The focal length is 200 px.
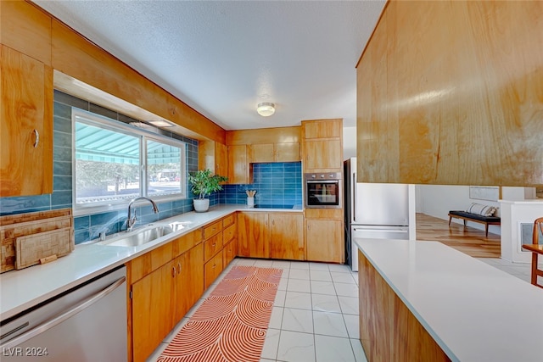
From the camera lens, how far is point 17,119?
98 centimetres

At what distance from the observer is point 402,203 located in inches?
106

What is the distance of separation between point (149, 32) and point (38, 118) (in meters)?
0.80

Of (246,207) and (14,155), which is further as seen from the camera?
(246,207)

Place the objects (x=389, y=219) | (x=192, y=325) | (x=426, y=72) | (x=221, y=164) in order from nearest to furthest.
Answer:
(x=426, y=72), (x=192, y=325), (x=389, y=219), (x=221, y=164)

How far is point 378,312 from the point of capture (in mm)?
1231

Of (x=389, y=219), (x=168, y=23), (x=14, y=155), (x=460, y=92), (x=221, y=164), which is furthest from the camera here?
(x=221, y=164)

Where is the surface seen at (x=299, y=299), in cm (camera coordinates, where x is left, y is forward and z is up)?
(-31, 222, -135)

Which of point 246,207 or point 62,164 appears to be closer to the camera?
point 62,164

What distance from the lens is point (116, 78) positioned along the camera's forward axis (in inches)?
59.4

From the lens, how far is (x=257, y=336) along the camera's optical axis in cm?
170

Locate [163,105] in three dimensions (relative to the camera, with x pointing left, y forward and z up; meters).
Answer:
(1.12, 2.02, 0.78)

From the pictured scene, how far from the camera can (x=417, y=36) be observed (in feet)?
2.55

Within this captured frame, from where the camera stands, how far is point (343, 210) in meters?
3.10

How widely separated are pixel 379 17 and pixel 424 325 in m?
1.57

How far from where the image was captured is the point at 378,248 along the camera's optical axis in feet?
4.76

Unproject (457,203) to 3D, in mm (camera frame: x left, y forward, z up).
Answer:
(-5490, 5758, -675)

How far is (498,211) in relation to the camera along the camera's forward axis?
454 centimetres

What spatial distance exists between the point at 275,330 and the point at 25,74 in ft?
8.01

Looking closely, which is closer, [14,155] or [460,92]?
[460,92]

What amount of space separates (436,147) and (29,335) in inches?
70.4

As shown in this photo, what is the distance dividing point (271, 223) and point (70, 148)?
8.36 ft

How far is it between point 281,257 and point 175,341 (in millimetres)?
1866
